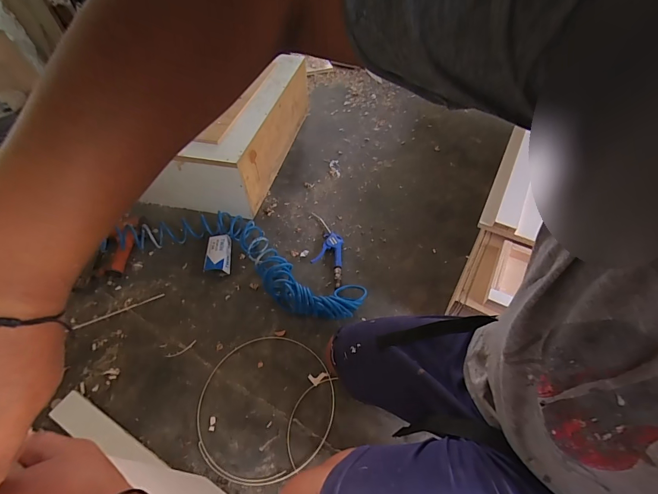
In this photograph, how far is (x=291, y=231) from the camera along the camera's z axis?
105.9 cm

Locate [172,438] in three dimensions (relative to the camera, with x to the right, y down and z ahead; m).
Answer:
(-0.330, 0.404, 0.698)

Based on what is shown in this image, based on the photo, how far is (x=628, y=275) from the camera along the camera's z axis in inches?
7.17

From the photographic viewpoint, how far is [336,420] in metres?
0.714

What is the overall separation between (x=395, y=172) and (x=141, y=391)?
40.81 inches

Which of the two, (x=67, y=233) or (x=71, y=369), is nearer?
(x=67, y=233)

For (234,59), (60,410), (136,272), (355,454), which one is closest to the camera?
(234,59)

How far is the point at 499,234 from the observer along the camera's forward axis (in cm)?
79.4

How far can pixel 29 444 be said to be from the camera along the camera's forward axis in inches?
8.84

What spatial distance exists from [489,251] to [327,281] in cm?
42.6

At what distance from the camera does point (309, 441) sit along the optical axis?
69.0 cm

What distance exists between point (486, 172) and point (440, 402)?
98.0 centimetres

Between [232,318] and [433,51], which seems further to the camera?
[232,318]

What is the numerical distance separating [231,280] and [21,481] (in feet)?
2.552

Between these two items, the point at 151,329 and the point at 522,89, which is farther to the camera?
the point at 151,329

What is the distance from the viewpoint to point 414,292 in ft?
3.004

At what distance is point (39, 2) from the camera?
1.118 m

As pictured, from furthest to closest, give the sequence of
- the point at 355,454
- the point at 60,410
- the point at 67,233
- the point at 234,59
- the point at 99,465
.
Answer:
the point at 60,410 > the point at 355,454 > the point at 99,465 > the point at 234,59 > the point at 67,233

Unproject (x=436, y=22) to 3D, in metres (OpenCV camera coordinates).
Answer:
(0.053, -0.111, 0.164)

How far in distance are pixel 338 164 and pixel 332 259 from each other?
0.441 m

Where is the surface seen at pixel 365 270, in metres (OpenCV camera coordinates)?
(0.105, 0.069, 0.961)

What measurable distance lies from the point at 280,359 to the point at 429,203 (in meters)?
0.711

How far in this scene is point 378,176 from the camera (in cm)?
121.6
